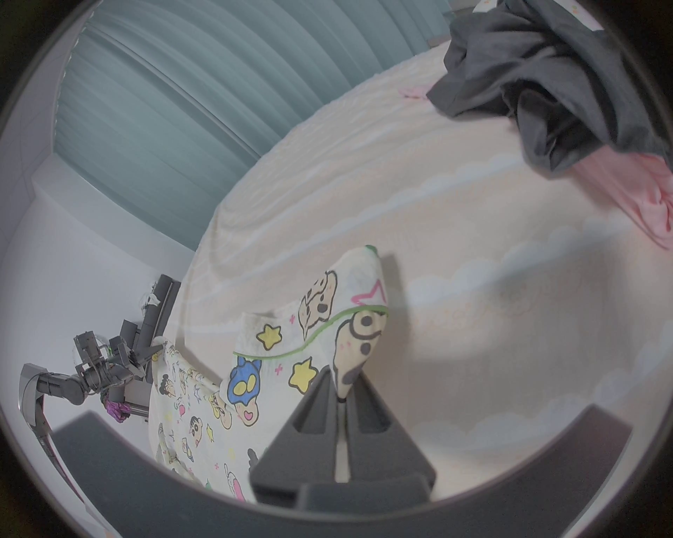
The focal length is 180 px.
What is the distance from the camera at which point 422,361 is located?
79 millimetres

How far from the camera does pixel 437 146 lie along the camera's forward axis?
0.136 m

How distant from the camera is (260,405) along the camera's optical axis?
111 millimetres

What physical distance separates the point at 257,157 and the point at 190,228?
4.080ft

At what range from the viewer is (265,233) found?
270 millimetres

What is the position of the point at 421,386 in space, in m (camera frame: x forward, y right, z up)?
(0.074, 0.041, -0.057)

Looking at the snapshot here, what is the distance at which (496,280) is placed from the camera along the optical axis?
7.3cm

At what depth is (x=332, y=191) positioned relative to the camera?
0.204 m

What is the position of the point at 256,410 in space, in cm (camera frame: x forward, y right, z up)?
(11.0, -6.1, -10.7)

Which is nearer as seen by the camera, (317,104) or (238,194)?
(238,194)

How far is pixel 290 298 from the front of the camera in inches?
6.39

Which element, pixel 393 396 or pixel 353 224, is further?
pixel 353 224

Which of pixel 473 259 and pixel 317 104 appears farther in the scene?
pixel 317 104

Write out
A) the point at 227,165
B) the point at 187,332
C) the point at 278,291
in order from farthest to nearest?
the point at 227,165 > the point at 187,332 > the point at 278,291

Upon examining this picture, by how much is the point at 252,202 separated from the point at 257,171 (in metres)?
0.403

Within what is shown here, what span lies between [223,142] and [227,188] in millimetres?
418

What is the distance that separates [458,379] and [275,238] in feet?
0.789

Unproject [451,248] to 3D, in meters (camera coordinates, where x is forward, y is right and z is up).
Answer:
(0.096, 0.068, 0.012)

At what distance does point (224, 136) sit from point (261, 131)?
10.85 inches

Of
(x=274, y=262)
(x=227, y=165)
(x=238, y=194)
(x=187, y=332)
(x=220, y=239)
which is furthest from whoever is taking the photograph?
(x=227, y=165)

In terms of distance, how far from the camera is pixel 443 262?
9.5 cm

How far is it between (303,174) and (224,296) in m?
0.248

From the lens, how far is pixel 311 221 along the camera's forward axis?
20.2 centimetres
